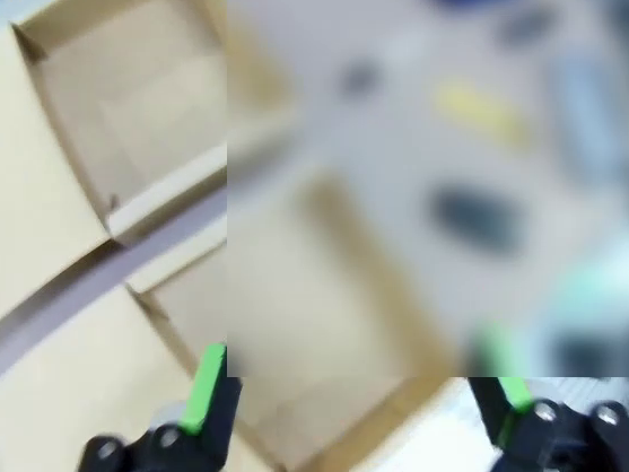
**Please determine whether the spot at (200, 444) is closer to the camera than the spot at (224, 269). Return a boolean.**
true

**Depth reading at the spot at (518, 425), in centimeters? Reply in plain English.**
Roughly 8.3 centimetres from the viewpoint.

**Is the spot at (15, 448) less than 16 centimetres from the camera? Return a boolean.**
false

**Looking at this photo, what's the depth of the spot at (273, 390), in centimeters? Reply in plain English.**
Roughly 38.1 centimetres from the viewpoint.

